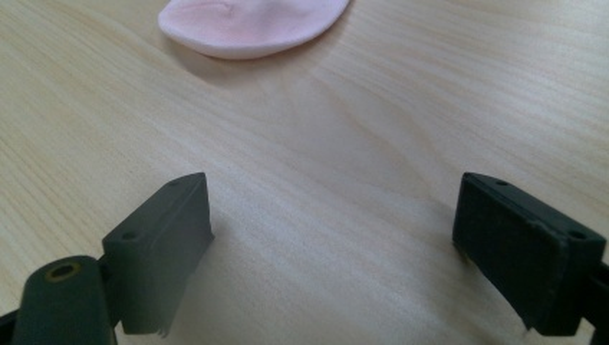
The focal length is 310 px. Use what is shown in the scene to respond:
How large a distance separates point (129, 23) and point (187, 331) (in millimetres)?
147

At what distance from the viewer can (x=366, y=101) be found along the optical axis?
0.424 feet

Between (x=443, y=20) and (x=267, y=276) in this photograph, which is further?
(x=443, y=20)

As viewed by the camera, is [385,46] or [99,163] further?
[385,46]

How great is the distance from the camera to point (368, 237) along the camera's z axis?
10.1 cm

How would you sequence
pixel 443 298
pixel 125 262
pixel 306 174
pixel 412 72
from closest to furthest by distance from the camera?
1. pixel 125 262
2. pixel 443 298
3. pixel 306 174
4. pixel 412 72

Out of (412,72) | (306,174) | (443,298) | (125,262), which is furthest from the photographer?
(412,72)

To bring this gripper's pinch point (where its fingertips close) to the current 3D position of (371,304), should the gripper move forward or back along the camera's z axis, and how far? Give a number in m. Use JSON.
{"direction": "back", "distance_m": 0.021}

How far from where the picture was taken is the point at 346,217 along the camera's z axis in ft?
0.343

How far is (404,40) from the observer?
0.147 m

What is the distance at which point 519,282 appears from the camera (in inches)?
2.67

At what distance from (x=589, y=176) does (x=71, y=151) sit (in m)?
0.192

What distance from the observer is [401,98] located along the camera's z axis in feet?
0.426

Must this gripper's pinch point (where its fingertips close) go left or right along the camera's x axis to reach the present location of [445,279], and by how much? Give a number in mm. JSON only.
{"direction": "right", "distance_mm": 34}

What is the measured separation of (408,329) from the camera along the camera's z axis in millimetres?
88

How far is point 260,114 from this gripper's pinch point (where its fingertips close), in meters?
0.042

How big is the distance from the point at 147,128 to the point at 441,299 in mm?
121

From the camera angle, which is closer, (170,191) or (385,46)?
(170,191)

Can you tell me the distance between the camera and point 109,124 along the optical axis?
12.5 cm

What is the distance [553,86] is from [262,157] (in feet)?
0.416

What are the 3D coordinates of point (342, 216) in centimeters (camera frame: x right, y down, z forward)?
(1.3, 1.5, 10.5)

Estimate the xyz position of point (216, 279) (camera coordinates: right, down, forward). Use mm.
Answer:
(-27, 33, 95)

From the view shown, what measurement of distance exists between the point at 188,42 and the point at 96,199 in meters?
0.081

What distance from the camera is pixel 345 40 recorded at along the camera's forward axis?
147 mm

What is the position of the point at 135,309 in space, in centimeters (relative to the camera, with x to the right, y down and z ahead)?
(-3.3, 2.7, 6.1)

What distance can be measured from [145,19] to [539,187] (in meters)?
0.189

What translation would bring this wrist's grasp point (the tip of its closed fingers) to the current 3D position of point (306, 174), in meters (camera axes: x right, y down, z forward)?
(-0.008, -0.006, 0.000)
